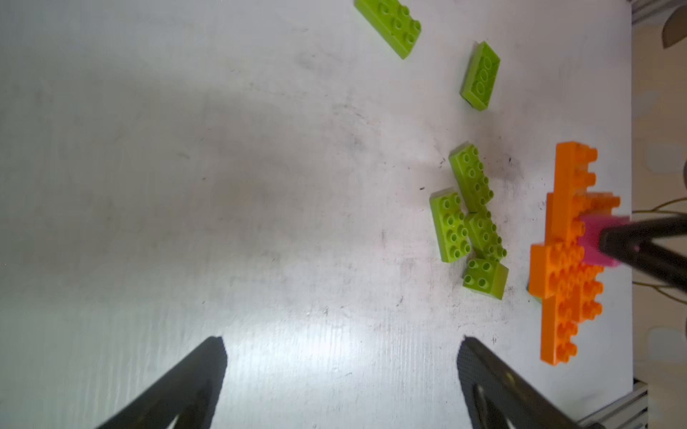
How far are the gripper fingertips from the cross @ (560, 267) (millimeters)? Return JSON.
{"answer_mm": 165}
